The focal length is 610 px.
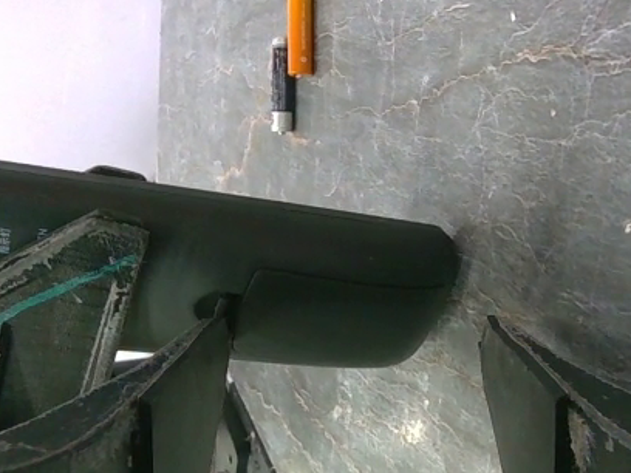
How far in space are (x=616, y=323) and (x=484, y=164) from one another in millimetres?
57

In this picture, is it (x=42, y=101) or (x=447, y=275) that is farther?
(x=42, y=101)

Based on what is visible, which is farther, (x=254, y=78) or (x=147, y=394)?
(x=254, y=78)

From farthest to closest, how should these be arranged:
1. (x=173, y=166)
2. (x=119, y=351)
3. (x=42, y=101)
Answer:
(x=42, y=101)
(x=173, y=166)
(x=119, y=351)

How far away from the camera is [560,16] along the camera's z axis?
13.6cm

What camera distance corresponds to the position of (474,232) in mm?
168

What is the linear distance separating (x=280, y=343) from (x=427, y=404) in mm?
62

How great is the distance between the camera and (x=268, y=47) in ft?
1.019

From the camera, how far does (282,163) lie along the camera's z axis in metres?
0.300

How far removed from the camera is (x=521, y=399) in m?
0.109

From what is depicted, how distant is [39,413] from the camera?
0.141 meters

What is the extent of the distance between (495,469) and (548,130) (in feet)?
0.305

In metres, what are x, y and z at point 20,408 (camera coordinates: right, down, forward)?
(-0.067, 0.039, 0.141)

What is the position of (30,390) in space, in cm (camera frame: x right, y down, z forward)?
(-6.4, 3.5, 14.0)

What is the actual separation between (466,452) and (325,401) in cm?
10.0

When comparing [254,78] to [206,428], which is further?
[254,78]

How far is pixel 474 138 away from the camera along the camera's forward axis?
0.166 meters

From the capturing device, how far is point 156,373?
0.355ft

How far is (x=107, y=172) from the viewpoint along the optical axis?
14.8 cm

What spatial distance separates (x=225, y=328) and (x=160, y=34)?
53.5 cm

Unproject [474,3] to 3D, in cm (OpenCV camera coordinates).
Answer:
(4.3, -6.4, 16.4)

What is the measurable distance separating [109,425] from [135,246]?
0.056m

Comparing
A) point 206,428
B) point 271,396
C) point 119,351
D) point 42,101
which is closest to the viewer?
point 206,428
